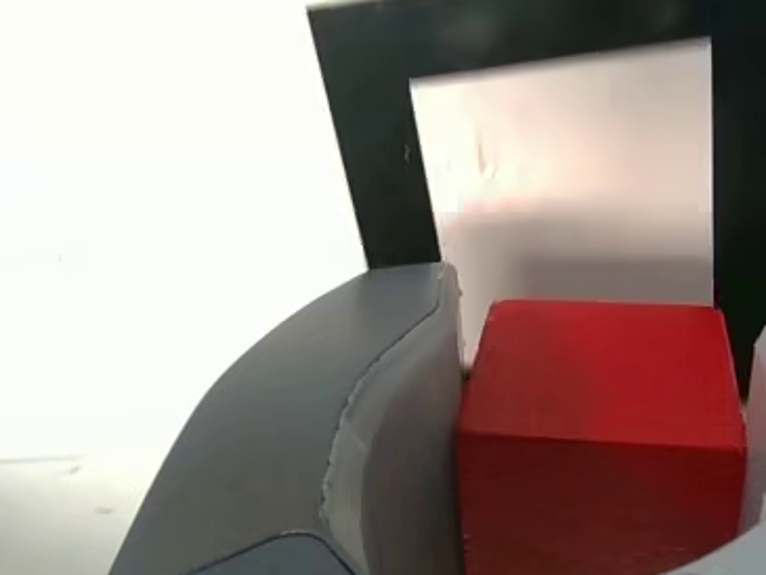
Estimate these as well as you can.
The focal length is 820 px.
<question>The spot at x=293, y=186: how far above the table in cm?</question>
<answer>Approximately 0.0 cm</answer>
